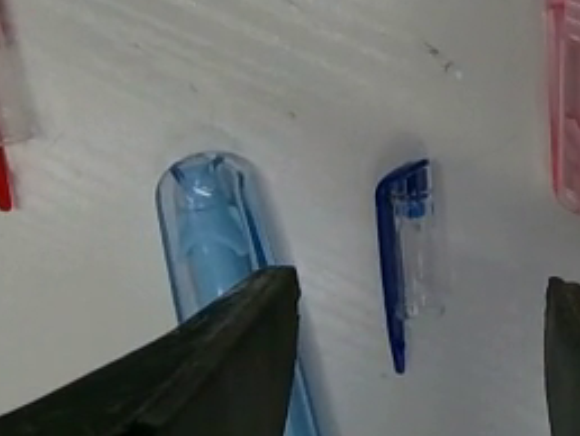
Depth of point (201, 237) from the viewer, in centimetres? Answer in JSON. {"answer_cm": 19.5}
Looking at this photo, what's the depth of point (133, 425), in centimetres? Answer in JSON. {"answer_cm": 8.6}
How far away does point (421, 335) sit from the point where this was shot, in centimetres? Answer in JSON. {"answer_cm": 20.1}
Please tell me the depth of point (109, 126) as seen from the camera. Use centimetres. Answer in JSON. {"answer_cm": 20.2}
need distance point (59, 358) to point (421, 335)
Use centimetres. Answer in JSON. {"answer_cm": 8.6}
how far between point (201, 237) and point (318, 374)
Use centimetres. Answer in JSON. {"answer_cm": 4.3}
